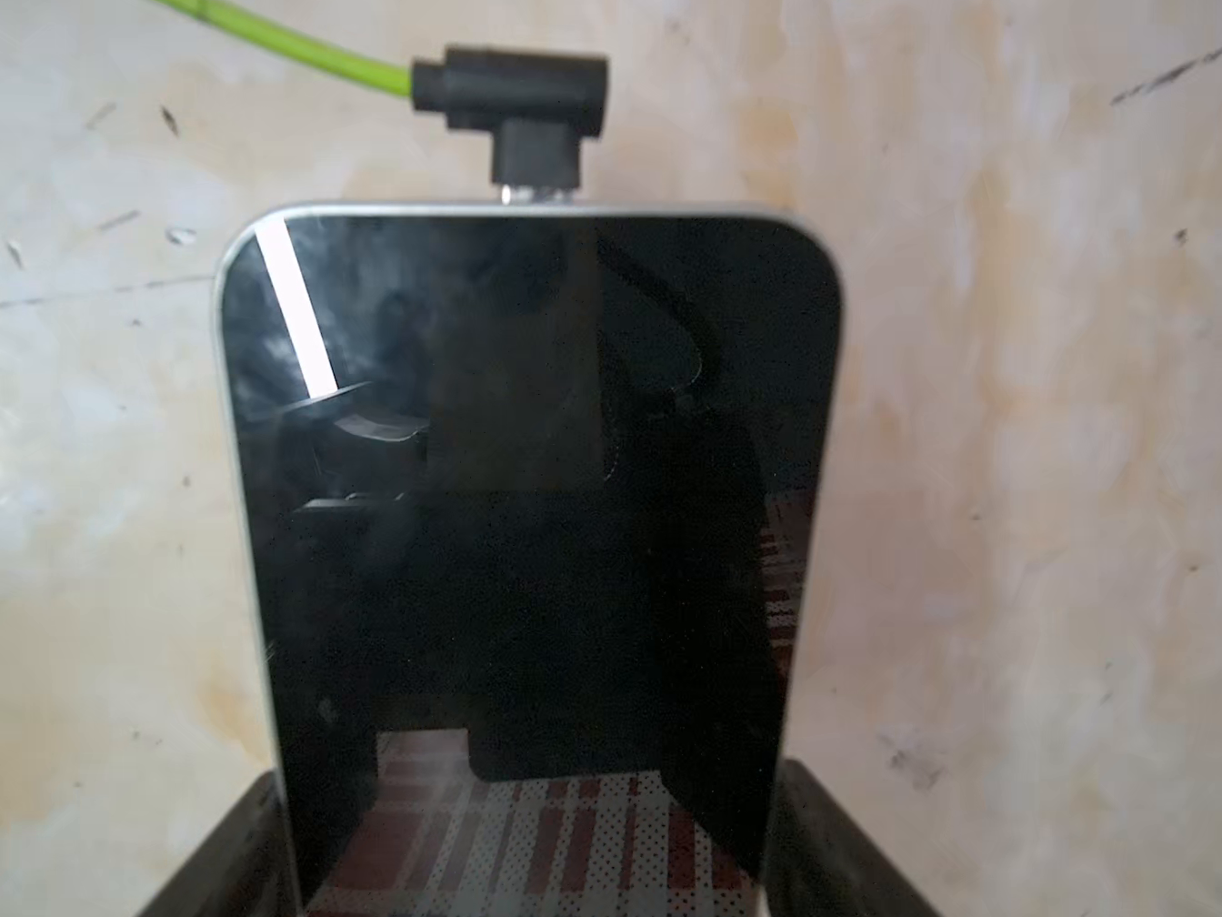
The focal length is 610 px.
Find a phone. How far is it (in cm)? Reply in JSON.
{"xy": [531, 394], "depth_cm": 7.2}
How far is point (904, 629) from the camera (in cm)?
15.4
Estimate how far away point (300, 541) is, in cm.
7.4
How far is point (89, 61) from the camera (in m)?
0.086
